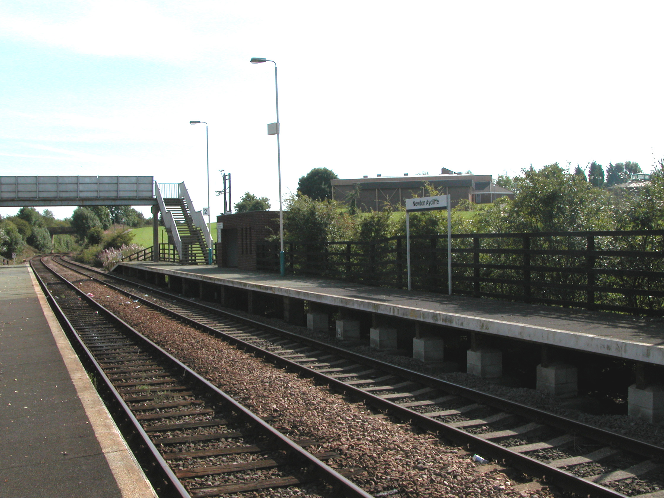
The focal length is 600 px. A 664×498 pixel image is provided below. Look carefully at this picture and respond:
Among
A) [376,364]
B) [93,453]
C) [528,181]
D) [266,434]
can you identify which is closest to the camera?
[93,453]

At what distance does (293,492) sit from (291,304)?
427 inches

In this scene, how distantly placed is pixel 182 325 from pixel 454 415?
32.7 feet

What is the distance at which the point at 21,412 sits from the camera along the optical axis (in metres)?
6.73

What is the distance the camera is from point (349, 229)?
2228 cm

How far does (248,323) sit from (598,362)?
850cm

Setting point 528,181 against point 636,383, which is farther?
point 528,181

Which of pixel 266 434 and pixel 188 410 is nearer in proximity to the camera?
pixel 266 434

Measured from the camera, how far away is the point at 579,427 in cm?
610

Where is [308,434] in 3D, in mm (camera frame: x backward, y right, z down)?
(-6343, -245, 1952)

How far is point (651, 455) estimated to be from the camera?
5.40 metres

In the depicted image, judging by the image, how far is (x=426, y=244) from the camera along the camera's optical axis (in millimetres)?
15952

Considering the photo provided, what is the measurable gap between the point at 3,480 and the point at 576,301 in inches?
329

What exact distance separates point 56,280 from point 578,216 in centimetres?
3078

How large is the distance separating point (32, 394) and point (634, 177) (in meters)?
12.8

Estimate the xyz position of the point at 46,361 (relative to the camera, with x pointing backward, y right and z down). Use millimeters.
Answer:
(-9449, -4457, 1755)

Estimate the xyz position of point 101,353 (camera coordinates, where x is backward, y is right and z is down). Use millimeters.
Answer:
(-11824, -4498, 2051)

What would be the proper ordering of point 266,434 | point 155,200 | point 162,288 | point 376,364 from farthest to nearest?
point 155,200, point 162,288, point 376,364, point 266,434

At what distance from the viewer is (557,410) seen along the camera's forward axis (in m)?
6.99

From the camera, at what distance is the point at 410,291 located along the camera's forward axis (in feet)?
44.2

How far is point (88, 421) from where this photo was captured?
6261 millimetres

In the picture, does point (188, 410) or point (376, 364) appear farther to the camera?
point (376, 364)

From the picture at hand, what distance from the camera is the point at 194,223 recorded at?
134 ft
